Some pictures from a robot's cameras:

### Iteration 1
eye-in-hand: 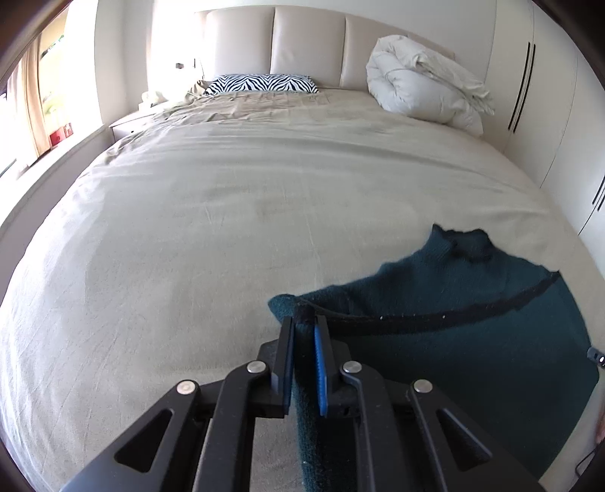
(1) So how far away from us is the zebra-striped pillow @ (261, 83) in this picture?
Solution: 1048 mm
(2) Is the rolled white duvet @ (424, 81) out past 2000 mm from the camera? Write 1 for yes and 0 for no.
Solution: 0
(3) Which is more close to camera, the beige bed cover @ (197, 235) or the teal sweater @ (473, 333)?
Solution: the teal sweater

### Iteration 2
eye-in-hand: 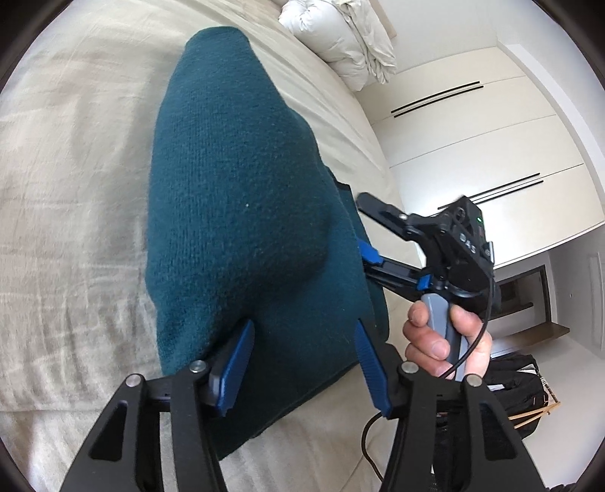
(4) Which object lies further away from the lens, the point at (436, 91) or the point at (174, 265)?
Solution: the point at (436, 91)
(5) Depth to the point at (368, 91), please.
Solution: 1750 mm
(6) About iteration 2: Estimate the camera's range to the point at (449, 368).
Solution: 158 mm
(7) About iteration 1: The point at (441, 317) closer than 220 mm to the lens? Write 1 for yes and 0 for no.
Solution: 1
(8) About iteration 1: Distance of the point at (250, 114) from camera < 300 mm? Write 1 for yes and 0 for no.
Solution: 0
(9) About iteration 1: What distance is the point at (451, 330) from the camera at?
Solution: 149 mm
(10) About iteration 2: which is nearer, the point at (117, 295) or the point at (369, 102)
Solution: the point at (117, 295)
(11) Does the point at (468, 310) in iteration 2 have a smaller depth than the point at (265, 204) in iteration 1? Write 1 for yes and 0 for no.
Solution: 1
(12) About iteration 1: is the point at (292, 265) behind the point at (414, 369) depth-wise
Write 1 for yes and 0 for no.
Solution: 1
